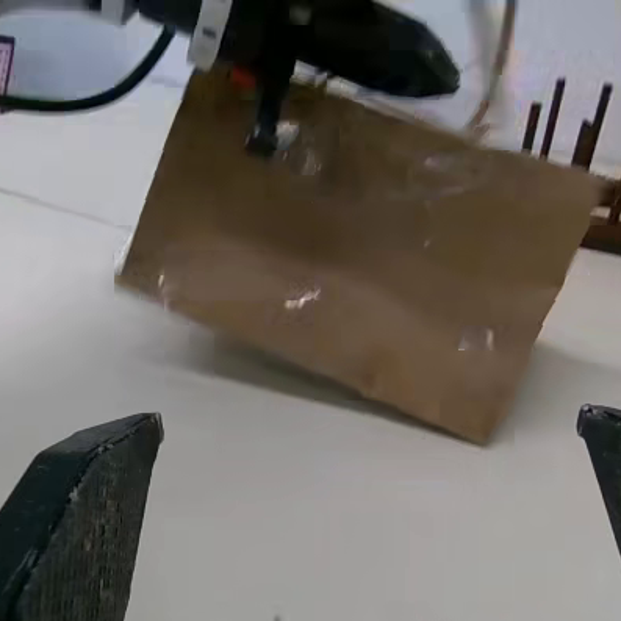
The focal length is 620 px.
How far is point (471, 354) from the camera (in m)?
0.28
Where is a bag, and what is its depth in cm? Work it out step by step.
Pixel: (362, 266)
Endpoints: (161, 158), (546, 315)
Size in the image = √((546 - 161)² + (315 - 158)²) = 416 px
Physical size ≈ 18.6 cm
Distance = focal length · physical size / size in the image = 620 · 18.6 / 416 = 27.7 cm
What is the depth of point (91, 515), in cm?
7.4
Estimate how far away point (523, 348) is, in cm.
26.9
